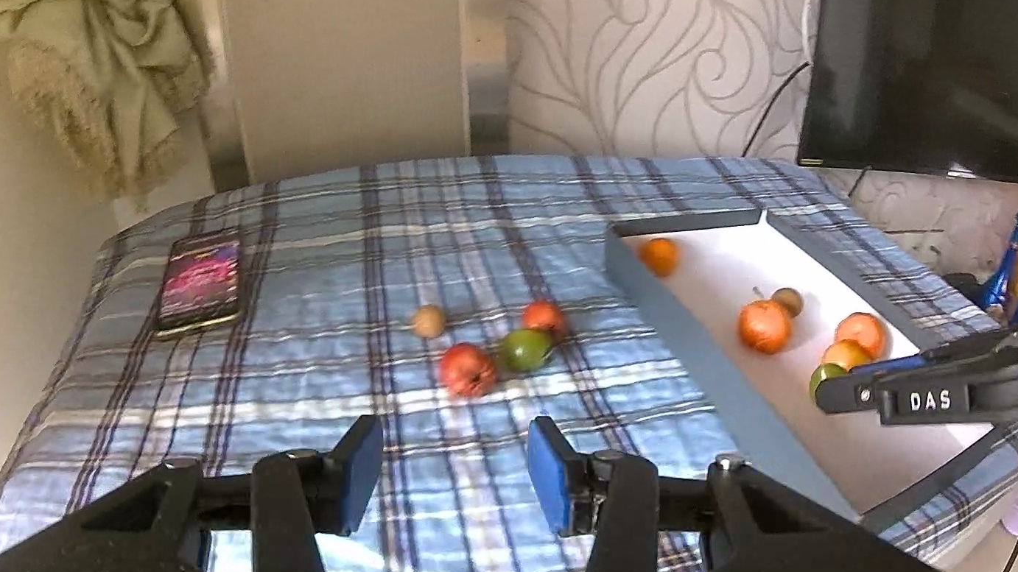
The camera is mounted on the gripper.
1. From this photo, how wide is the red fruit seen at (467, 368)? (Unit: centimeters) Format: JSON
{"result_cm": 3.5}
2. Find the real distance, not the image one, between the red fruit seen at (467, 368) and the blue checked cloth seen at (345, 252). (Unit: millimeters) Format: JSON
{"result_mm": 218}
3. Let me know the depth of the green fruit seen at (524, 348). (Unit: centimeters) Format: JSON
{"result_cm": 35.1}
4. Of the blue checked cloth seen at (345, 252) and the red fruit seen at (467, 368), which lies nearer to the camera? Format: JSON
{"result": "red fruit"}
